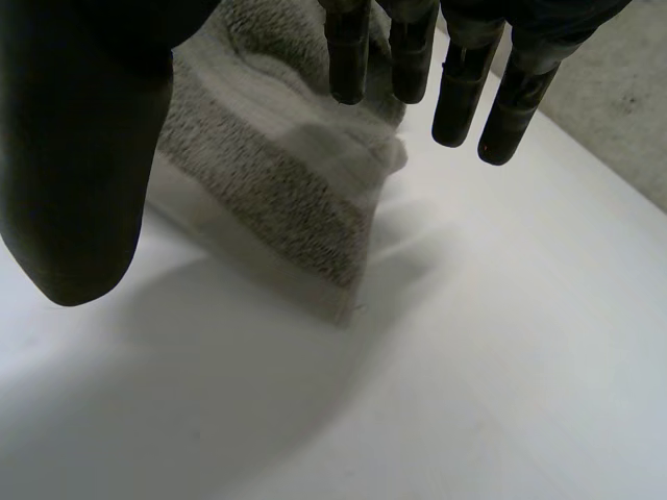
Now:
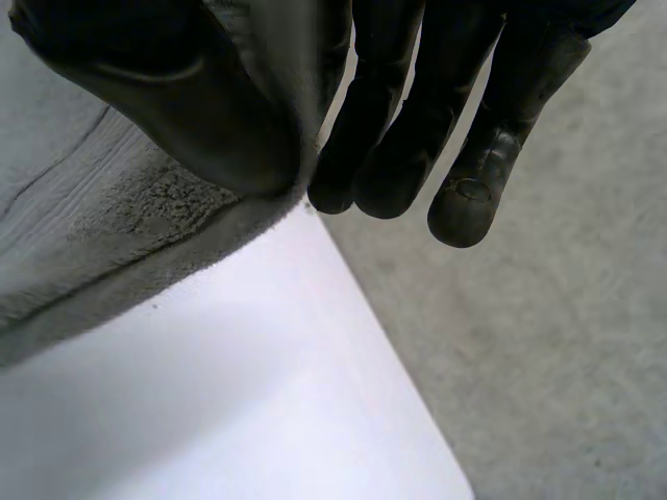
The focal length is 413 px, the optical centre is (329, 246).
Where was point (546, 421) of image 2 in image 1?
out of view
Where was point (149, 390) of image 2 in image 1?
[412, 284]
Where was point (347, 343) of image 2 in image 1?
[610, 213]
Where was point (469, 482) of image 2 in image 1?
out of view
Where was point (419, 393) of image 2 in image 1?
out of view
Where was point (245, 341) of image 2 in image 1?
[495, 217]
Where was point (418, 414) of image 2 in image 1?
out of view
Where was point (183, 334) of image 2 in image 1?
[422, 214]
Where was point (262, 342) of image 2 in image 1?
[514, 217]
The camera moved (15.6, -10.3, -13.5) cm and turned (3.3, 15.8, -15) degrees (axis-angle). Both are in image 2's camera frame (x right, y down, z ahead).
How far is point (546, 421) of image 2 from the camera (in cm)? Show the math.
Same point in image 1: out of view, so can't triangulate
Estimated depth ≈ 66.1 cm
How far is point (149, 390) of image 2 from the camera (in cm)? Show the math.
Same point in image 1: (412, 284)
Lens distortion: small
Without the rotation = (412, 284) rotated by (-3.3, -15.8, 15) degrees = (283, 313)
Shift in x = 283 − 149 = 134 px
Pixels from centre = 283 − 329 = -46 px
Depth = (focal length × move right − pixels from centre × move ahead) ÷ shift = (413 × 15.6 − (-46) × (-13.5)) ÷ 134 = (6442.8 − 621) ÷ 134 = 5821.8 ÷ 134 = 43.4 cm
